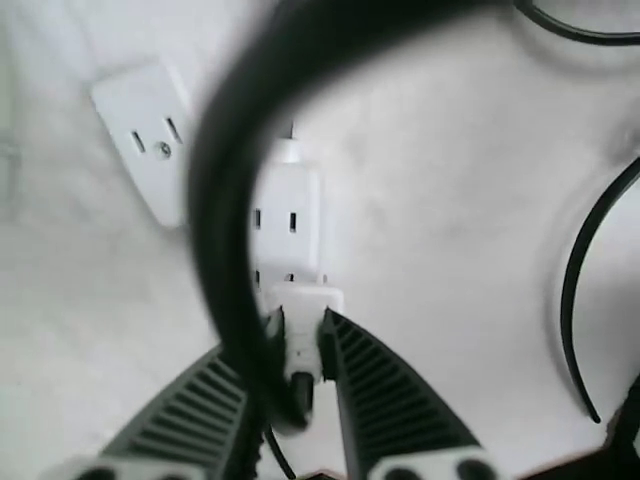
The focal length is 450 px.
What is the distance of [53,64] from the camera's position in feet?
0.516

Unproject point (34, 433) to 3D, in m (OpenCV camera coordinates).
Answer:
(-0.139, 0.093, 0.220)

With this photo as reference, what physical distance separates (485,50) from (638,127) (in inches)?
2.40

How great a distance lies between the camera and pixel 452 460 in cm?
7.8

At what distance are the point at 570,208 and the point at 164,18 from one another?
0.159 meters

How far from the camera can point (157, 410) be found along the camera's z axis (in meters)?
0.091

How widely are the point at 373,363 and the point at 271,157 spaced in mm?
73

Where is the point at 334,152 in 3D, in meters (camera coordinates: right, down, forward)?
(0.005, -0.033, 0.165)

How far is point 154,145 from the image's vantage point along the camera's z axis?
6.55 inches

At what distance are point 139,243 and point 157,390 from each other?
7.2 centimetres

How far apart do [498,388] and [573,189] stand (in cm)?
9.1

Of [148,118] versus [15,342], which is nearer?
[148,118]

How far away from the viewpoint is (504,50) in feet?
0.493

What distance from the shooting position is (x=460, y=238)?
17.5cm

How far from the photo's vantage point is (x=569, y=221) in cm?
17.1

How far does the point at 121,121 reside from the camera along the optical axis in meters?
0.163

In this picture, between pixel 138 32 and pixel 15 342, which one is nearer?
pixel 138 32

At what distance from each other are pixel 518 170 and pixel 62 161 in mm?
169

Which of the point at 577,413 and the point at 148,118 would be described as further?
the point at 577,413

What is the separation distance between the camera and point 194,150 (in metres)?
0.166

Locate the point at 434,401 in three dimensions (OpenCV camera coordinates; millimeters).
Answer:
(24, 33, 94)
